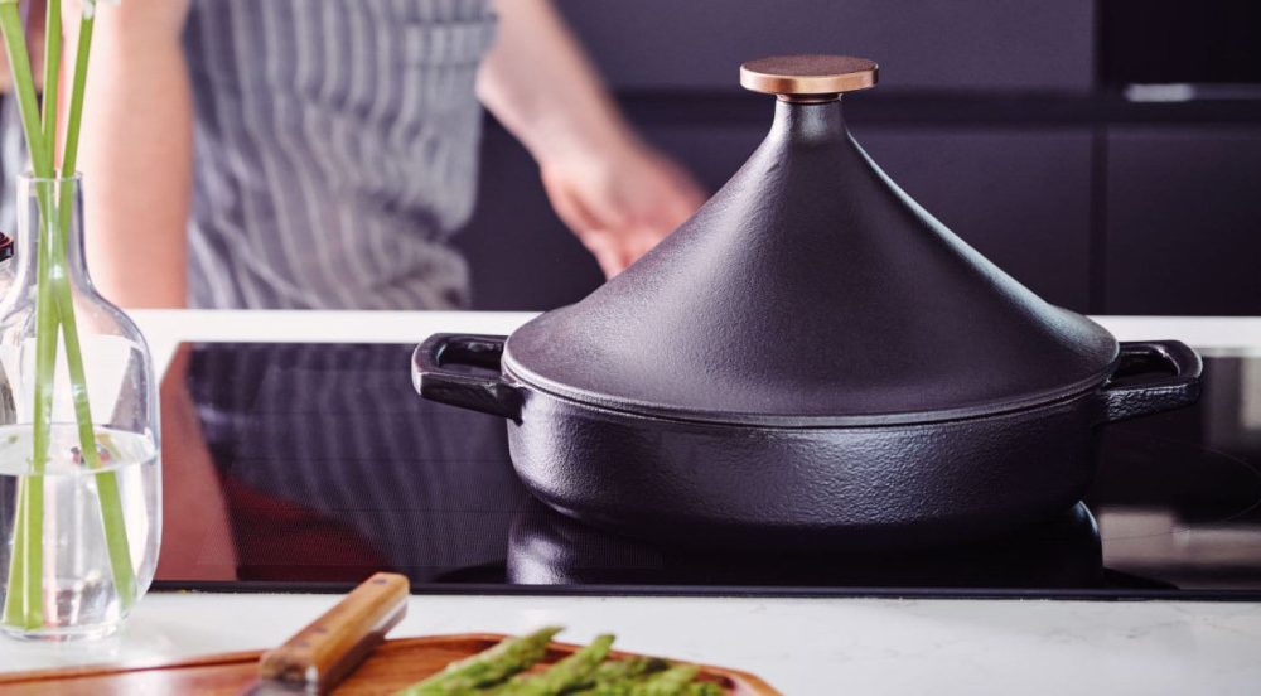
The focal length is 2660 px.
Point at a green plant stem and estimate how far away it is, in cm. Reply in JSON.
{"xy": [73, 343], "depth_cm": 114.0}
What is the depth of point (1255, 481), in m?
1.394
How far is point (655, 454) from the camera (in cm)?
122.2
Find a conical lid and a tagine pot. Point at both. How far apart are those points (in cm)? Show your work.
Conical lid: at (812, 299), depth ≈ 124.0 cm
Tagine pot: at (811, 365), depth ≈ 121.6 cm
Gap across the image ≈ 3.0 cm
Depth gap = 124.0 − 121.6 = 2.4 cm
Straight-line distance = √(gap across the image² + depth gap²) = √(3.0² + 2.4²) = 3.8 cm
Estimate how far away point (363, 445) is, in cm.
147.7
